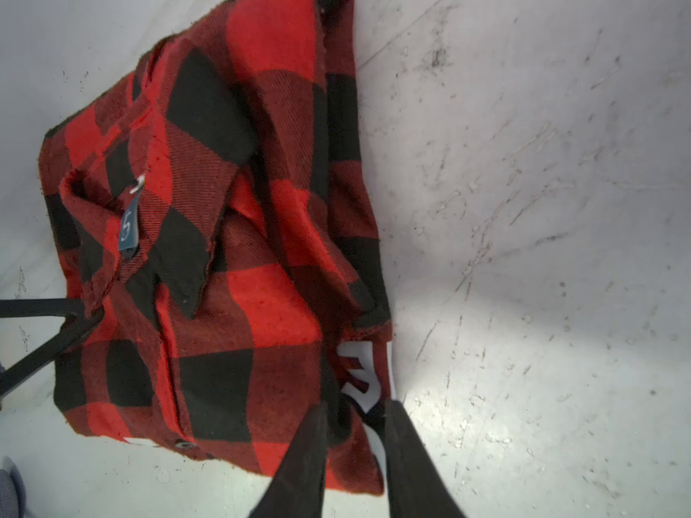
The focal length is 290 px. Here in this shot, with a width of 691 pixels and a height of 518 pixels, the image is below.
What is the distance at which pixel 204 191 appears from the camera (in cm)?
11.8

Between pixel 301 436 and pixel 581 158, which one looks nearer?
pixel 301 436

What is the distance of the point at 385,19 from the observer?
136 mm

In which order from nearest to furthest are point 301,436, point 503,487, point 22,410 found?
point 301,436
point 503,487
point 22,410

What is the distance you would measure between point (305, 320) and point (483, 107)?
0.113 metres

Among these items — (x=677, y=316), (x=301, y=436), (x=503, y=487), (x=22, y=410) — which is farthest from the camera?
(x=22, y=410)

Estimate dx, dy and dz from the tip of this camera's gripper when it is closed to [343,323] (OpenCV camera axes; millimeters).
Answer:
(-2, -21, 39)

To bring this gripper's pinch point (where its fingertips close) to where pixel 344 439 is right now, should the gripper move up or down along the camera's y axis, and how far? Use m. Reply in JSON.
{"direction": "down", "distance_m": 0.018}

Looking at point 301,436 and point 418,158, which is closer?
point 301,436

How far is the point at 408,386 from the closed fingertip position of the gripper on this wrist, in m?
0.063

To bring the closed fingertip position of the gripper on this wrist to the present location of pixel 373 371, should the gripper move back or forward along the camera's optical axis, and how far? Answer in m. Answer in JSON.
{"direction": "forward", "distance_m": 0.039}

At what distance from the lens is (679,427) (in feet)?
0.348

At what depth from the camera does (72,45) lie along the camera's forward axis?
244mm

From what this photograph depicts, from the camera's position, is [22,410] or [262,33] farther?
[22,410]

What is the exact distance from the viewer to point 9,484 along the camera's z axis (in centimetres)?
36.7

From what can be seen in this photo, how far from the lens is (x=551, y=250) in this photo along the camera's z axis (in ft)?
0.385

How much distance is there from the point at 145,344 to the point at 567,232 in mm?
205

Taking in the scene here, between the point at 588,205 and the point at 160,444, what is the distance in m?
0.246

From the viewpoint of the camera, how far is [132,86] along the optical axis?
16.3 centimetres

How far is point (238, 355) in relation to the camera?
0.127m

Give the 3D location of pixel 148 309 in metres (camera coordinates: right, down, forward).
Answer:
(-0.095, 0.023, 0.144)

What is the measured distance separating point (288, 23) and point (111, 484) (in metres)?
0.384

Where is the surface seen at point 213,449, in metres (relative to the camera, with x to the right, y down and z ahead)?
(-0.060, 0.080, 0.134)

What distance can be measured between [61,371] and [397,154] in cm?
25.7

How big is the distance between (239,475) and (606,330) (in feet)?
0.754

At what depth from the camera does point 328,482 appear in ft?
0.416

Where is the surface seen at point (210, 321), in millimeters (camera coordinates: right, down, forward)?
(-59, 26, 130)
